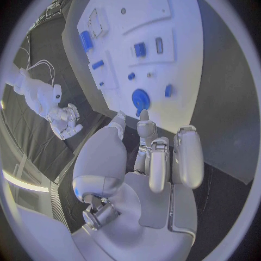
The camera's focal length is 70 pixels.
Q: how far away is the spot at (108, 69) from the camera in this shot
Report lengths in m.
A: ~0.207 m
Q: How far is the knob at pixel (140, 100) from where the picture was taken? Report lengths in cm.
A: ~20.2 cm
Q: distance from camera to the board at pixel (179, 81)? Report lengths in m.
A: ~0.120 m
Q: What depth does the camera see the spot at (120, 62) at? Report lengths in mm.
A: ~177 mm
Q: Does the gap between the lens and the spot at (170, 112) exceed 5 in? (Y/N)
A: Y
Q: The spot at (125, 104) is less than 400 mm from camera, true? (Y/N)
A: Y
